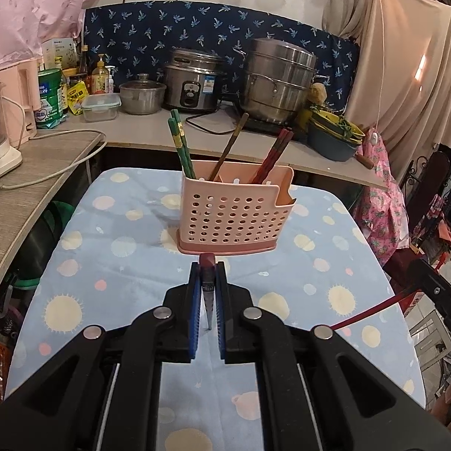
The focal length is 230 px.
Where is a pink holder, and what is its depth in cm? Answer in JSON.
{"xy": [229, 216], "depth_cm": 34.4}
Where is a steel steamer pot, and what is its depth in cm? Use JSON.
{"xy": [278, 69], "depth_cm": 66.7}
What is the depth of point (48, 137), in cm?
52.9
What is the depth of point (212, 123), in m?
0.82
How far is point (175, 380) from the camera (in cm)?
22.2
